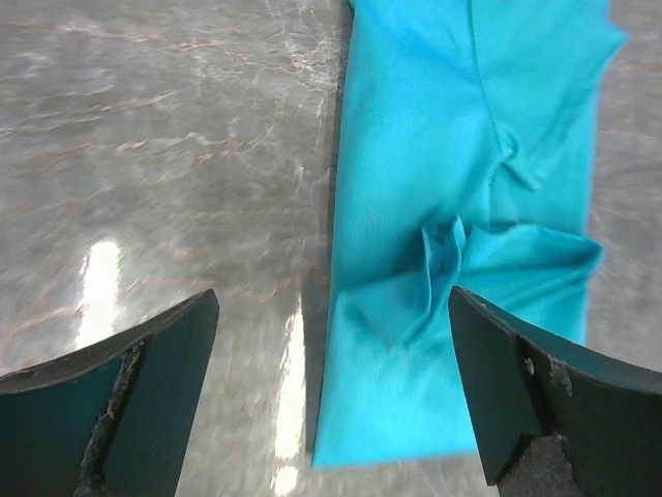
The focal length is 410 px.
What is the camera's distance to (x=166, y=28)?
222 millimetres

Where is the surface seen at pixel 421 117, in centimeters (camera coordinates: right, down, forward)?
(5.4, -8.4, 25.5)

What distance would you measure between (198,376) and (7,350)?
0.484ft

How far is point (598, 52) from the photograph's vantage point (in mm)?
298

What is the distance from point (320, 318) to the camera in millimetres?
257

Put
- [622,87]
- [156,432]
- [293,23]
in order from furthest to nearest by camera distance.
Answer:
[622,87]
[293,23]
[156,432]

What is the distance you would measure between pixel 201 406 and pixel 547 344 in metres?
0.205

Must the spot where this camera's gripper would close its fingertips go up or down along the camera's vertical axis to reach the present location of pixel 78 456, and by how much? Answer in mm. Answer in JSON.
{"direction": "down", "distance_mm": 17}

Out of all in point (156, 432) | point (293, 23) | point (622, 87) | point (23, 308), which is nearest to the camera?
point (156, 432)

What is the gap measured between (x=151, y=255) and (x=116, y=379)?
0.157m

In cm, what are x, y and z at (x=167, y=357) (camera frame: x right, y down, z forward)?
(-4.4, 2.8, 10.4)

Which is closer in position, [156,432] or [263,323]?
[156,432]

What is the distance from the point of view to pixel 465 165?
264 mm

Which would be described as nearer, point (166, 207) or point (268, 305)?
point (166, 207)

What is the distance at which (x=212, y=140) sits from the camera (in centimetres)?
23.2

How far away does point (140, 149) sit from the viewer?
22.1 centimetres

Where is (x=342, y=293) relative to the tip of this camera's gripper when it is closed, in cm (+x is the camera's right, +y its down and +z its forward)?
(0.5, 0.6, 8.0)

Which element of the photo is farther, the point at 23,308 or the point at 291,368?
the point at 291,368

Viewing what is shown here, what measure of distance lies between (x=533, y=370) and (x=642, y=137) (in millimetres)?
359

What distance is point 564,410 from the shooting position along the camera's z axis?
73 millimetres

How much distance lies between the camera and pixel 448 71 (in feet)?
0.852

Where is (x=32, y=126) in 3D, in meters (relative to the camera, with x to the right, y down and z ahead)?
(-0.156, -0.063, 0.205)

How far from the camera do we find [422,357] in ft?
0.812

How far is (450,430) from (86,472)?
234mm

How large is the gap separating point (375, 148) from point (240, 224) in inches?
3.72

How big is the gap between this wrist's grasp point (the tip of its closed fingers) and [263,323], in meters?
0.108

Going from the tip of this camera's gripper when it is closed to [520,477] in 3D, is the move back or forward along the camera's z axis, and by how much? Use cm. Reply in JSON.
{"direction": "back", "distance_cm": 5.8}
